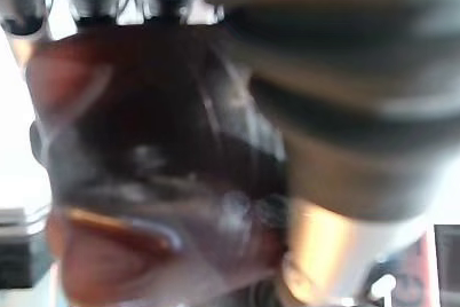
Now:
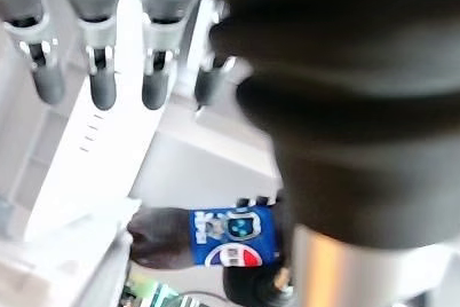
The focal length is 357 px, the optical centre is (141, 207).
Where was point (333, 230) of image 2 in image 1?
on the gripper
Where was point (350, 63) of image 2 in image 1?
on the gripper
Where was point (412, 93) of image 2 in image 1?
on the gripper
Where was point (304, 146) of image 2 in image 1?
on the gripper
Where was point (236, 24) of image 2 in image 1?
on the gripper
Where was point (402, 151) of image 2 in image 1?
on the gripper
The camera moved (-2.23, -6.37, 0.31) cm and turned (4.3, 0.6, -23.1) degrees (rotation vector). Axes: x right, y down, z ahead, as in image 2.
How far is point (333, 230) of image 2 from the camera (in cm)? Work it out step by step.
Match in image 1: it moves with the camera, so can't triangulate
Depth by eye: about 7.6 cm
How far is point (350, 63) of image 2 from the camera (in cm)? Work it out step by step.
Match in image 1: it moves with the camera, so can't triangulate
Depth by eye: about 5.2 cm
